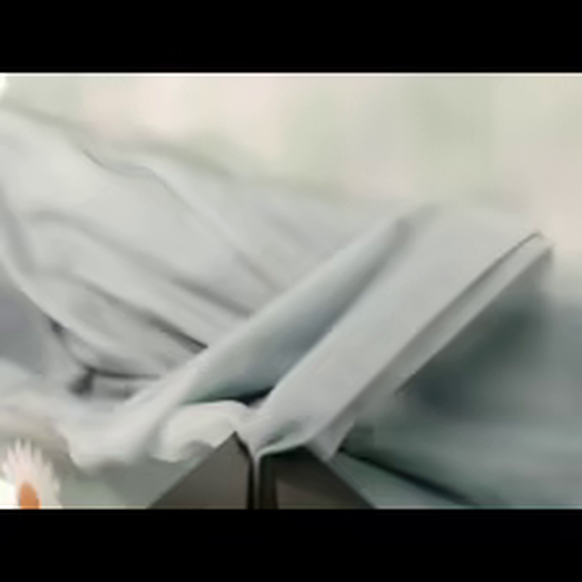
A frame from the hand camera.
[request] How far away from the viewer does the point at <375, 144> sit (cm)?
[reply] around 27.7 cm
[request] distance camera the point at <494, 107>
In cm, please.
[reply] around 24.1 cm
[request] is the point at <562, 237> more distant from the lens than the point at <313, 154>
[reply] no
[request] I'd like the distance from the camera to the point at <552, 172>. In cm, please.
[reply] around 23.0 cm
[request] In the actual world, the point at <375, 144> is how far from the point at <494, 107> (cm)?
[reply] around 5.4 cm
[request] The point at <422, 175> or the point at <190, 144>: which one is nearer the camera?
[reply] the point at <422, 175>
